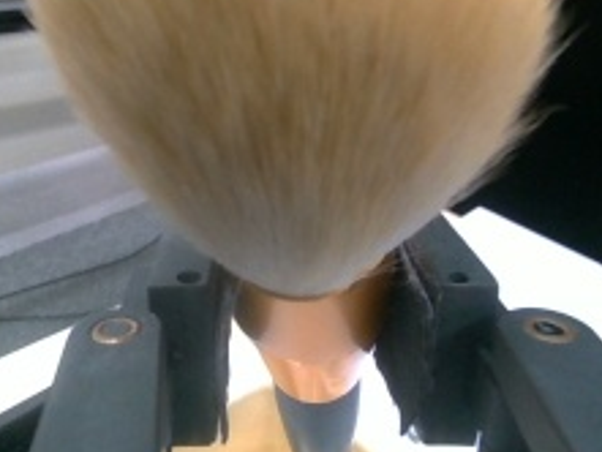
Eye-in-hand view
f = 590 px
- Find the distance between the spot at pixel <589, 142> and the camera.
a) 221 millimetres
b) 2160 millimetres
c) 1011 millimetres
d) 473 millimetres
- c) 1011 millimetres
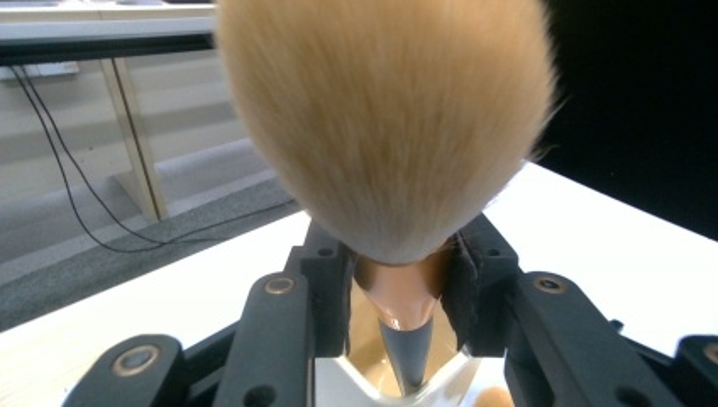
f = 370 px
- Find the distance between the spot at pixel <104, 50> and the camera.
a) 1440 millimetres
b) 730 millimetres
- b) 730 millimetres
